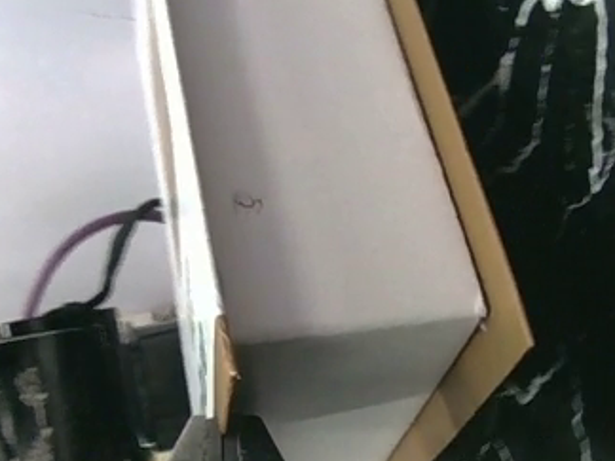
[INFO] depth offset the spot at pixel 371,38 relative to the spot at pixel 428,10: -1.5 inches
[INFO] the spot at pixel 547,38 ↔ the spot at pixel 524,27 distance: 0.3 inches
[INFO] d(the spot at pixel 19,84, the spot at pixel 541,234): 20.5 inches
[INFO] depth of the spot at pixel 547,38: 5.6 inches
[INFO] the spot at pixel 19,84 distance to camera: 23.5 inches
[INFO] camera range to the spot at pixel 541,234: 6.0 inches
